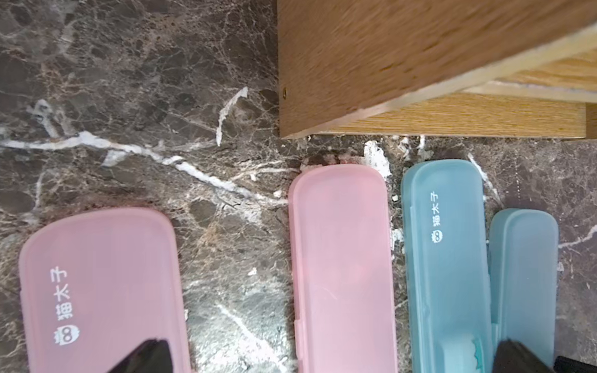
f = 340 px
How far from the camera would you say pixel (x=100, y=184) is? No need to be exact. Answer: around 22 cm
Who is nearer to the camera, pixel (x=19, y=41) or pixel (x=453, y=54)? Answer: pixel (x=453, y=54)
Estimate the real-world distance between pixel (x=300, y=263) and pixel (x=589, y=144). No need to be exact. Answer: around 35 cm
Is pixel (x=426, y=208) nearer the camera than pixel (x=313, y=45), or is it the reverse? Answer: pixel (x=313, y=45)
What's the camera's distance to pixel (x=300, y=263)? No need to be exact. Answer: around 24 cm
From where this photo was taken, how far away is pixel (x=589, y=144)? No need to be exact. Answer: around 35 cm
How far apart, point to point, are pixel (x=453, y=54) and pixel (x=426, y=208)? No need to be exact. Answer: around 20 cm
